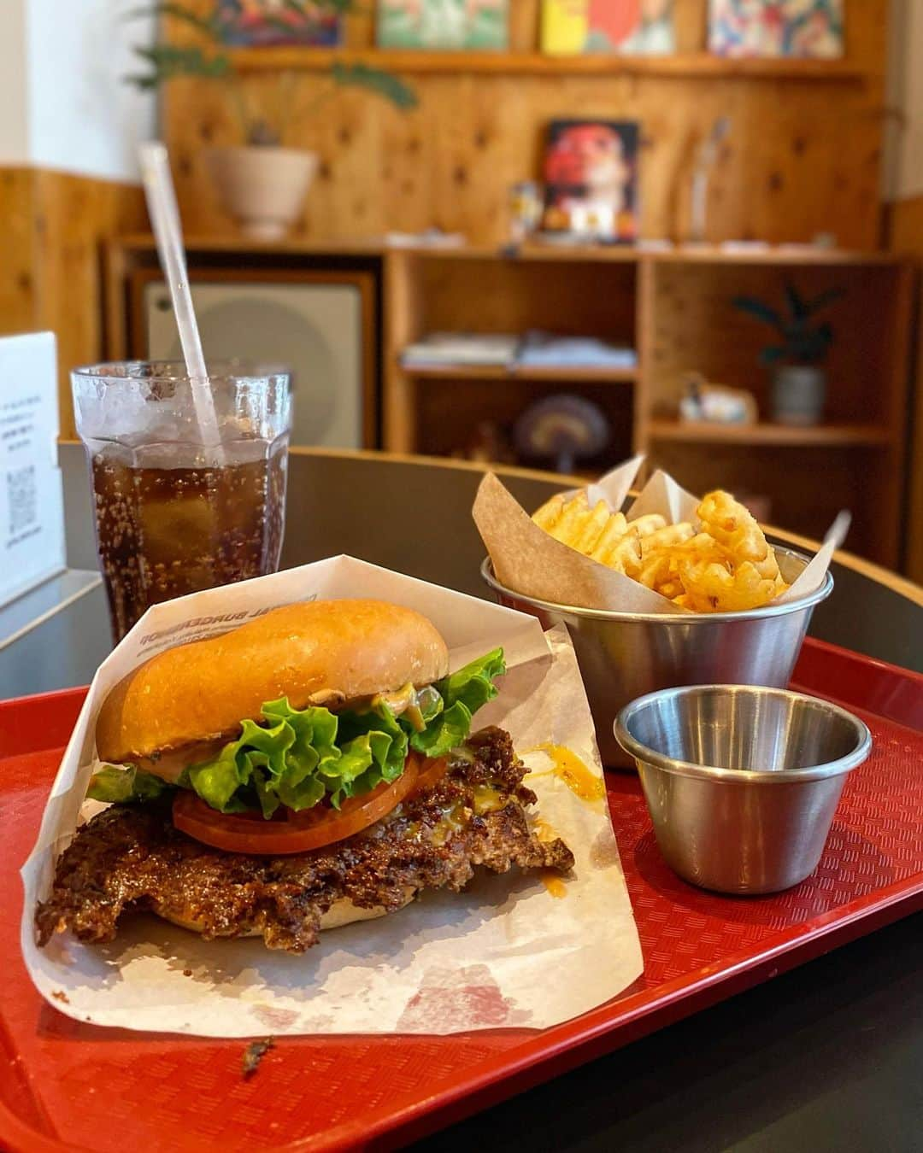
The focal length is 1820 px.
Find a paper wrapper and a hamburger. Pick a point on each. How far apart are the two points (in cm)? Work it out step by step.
Paper wrapper: pixel (409, 945), depth ~ 52.4 cm
Hamburger: pixel (294, 780), depth ~ 51.6 cm
Difference in the image plane ~ 5.8 cm
Depth difference = 52.4 - 51.6 = 0.8 cm
Total distance = sqrt(difference in the image plane**2 + depth difference**2) = sqrt(5.8**2 + 0.8**2) = 5.9 cm
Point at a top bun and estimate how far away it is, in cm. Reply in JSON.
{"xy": [269, 674], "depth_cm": 52.7}
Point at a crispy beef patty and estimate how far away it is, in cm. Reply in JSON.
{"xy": [299, 881], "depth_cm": 51.8}
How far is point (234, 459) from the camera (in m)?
0.69
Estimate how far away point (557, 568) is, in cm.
62.7
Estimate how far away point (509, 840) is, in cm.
54.8
